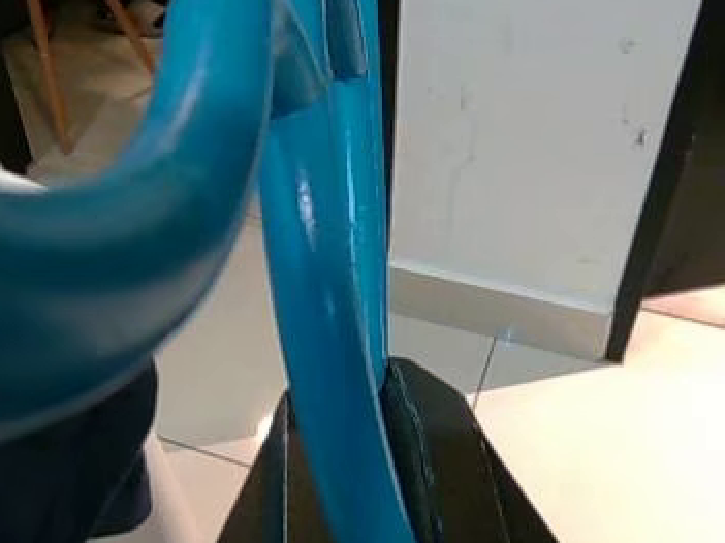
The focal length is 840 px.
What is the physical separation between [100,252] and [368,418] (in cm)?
2.4

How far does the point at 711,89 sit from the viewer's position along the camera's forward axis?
94.1 centimetres

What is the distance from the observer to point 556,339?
1.182m

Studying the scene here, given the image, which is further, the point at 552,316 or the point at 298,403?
the point at 552,316

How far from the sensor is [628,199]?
103.6 cm

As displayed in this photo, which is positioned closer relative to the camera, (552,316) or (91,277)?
(91,277)

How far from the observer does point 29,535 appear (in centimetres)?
35.8

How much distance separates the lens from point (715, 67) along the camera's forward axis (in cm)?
92.7

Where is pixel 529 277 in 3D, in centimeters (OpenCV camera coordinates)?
(21.9, 0.8, 113.6)

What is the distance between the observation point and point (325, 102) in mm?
67

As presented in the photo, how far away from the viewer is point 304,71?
64 millimetres

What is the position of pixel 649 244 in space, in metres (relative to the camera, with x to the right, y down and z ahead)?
(0.350, -0.033, 1.060)

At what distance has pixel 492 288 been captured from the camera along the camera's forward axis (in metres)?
1.161

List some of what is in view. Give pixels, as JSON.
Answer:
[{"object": "blue hanger", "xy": [327, 265]}]

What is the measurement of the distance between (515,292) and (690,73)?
357mm

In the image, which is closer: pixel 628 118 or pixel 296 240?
pixel 296 240

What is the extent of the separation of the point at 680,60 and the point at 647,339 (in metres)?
0.435
